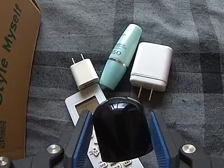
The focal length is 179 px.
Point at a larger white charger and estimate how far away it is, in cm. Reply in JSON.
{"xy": [149, 68], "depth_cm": 19.9}
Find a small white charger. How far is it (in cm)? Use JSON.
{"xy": [84, 75], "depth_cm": 20.5}
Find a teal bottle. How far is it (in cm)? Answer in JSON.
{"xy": [121, 59], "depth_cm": 21.1}
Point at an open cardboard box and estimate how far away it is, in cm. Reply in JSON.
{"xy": [9, 71], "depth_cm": 17.9}
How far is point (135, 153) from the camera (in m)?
0.102
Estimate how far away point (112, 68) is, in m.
0.209
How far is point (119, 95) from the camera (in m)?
0.211
